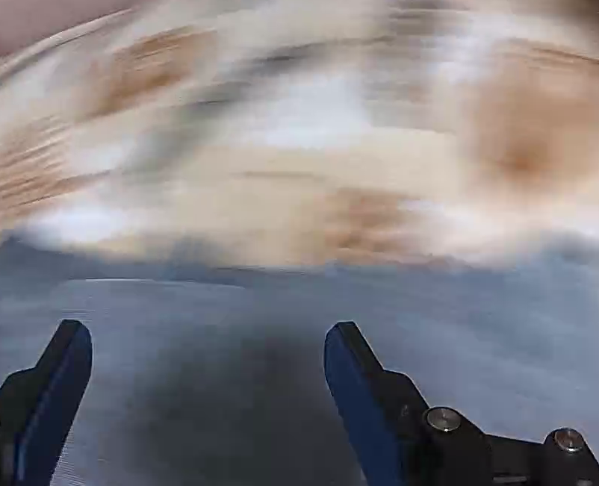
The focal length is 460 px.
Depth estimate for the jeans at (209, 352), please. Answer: 0.264 m
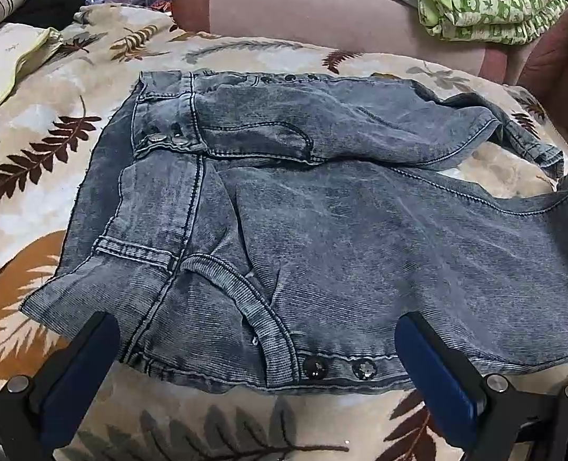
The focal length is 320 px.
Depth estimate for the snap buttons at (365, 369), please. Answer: 0.163 m
